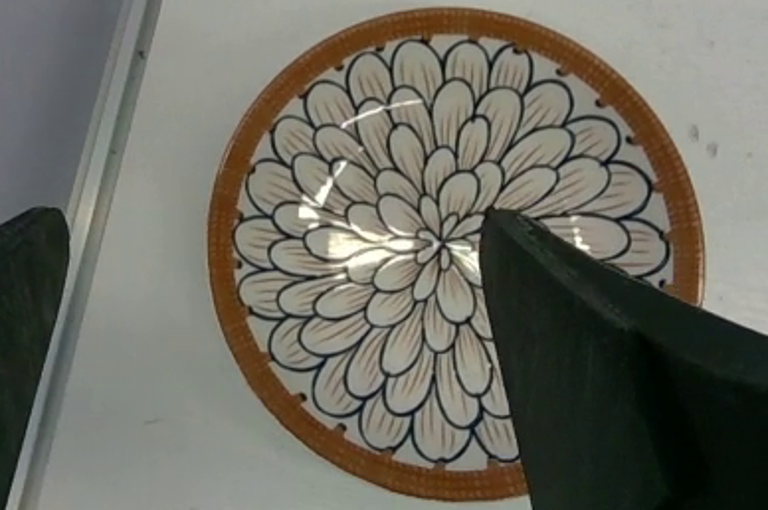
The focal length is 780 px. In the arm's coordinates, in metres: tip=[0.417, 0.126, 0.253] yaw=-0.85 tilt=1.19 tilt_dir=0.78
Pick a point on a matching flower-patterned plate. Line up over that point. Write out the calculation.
Matching flower-patterned plate: at (424, 119)
Spot straight below the gripper: (355, 312)
Error right in the picture ~ 0.035 m
Error up in the picture ~ 0.085 m
Picture right, in the arm's axes = (cos(yaw), sin(yaw)) = (cos(-0.85), sin(-0.85)) = (0.660, -0.751)
Picture up, in the arm's axes = (-sin(yaw), cos(yaw)) = (0.751, 0.660)
Move = error right * picture right + error up * picture up = 0.035 * (0.660, -0.751) + 0.085 * (0.751, 0.660) = (0.087, 0.030) m
New position = tip + move = (0.417, 0.126) + (0.087, 0.030) = (0.504, 0.156) m
Length of the move = sqrt(0.087**2 + 0.030**2) = 0.092 m
Lined up before the move (within 0.02 m)? 0.092 >= 0.02, so no
